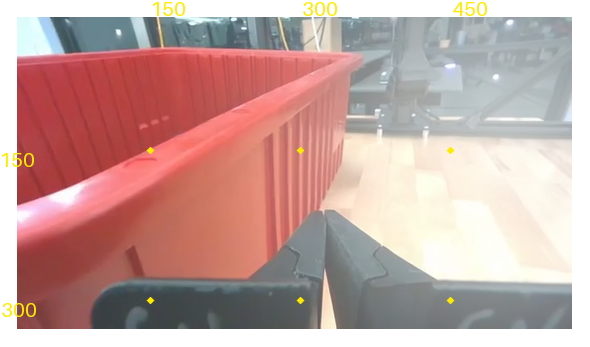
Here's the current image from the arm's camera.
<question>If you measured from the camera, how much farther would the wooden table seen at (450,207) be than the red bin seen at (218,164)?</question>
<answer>approximately 29.5 cm</answer>
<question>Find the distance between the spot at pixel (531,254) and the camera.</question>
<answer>approximately 31.3 cm</answer>
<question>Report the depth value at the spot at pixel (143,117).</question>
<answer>approximately 57.6 cm</answer>
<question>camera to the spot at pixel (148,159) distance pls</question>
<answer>approximately 8.9 cm</answer>
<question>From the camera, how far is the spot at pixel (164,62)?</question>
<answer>approximately 60.0 cm</answer>
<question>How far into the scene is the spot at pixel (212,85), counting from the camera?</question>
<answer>approximately 61.6 cm</answer>
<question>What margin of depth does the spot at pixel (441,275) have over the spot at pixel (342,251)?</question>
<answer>approximately 22.1 cm</answer>
